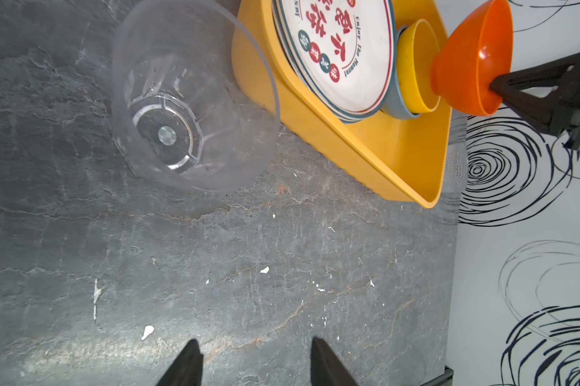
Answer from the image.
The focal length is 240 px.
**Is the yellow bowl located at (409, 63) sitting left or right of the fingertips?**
It's right for the yellow bowl located at (409, 63).

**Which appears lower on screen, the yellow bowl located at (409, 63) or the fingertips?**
In the image, the fingertips appear lower than the yellow bowl located at (409, 63).

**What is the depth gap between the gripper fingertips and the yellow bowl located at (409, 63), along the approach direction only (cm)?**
27.8 centimeters forward.

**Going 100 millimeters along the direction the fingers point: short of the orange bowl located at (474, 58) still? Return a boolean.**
True

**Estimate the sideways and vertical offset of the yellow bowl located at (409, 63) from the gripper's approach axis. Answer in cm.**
Move the gripper 19.2 centimeters right and 10.8 centimeters up.

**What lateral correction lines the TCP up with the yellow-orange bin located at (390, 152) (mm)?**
I'd say 224 millimeters right.

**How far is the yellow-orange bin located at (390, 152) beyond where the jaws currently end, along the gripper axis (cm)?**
Close to 33.0 centimeters.

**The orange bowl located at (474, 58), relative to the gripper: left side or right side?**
Going by the photo, right.

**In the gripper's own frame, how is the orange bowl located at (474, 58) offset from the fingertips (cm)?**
In the end effector's own frame, reaching the orange bowl located at (474, 58) takes a move of 24.0 centimeters right, 11.1 centimeters up and 24.0 centimeters forward.

